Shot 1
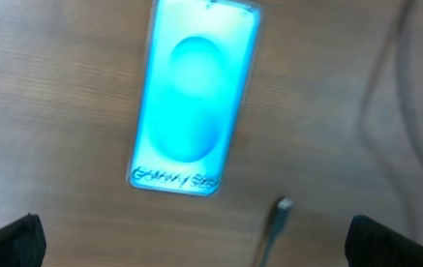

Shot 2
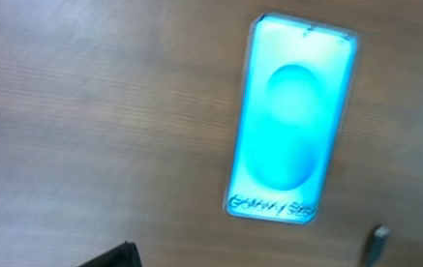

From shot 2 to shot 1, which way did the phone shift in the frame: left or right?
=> left
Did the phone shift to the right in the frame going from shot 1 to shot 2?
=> yes
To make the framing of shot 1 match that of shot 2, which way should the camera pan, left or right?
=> left
